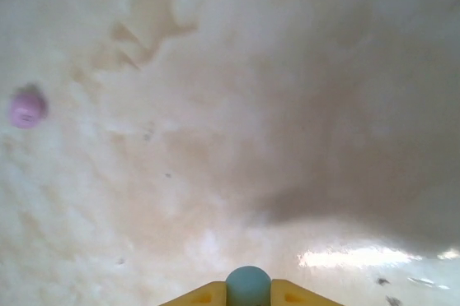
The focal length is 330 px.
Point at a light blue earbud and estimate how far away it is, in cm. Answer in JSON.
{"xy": [247, 299], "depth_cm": 8.8}
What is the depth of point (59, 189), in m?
0.194
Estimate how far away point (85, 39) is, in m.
0.146
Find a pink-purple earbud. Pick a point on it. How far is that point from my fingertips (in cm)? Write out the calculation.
Where the fingertips would meet: at (249, 298), depth ≈ 9.3 cm
Pink-purple earbud: at (27, 108), depth ≈ 16.9 cm
Forward = object depth - fingertip depth = 16.9 - 9.3 = 7.6 cm
Right of the fingertips ≈ -11.6 cm
Down from the fingertips ≈ -7.1 cm
Distance = √(forward² + right² + down²) = √(7.6² + (-11.6)² + (-7.1)²) = 15.6 cm
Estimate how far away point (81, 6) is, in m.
0.141
